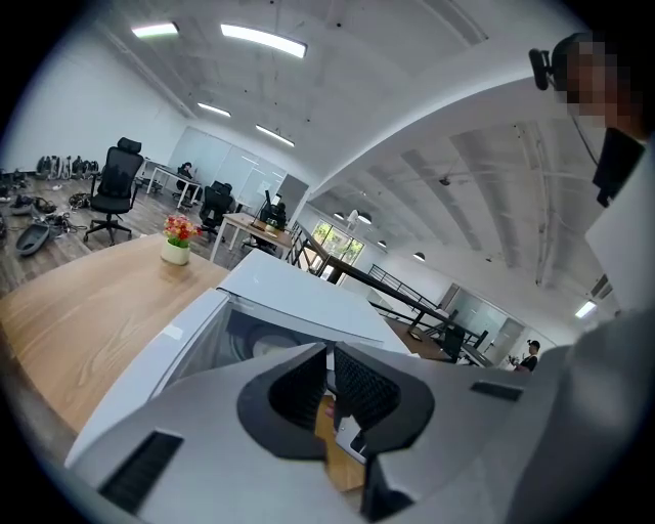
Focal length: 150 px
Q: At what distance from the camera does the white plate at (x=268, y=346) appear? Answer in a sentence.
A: The camera is 0.40 m from the white plate at (x=268, y=346).
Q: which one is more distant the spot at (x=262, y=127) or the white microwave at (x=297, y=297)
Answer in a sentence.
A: The spot at (x=262, y=127) is farther.
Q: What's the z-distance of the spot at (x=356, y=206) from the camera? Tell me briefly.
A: Estimated at 6.39 m.
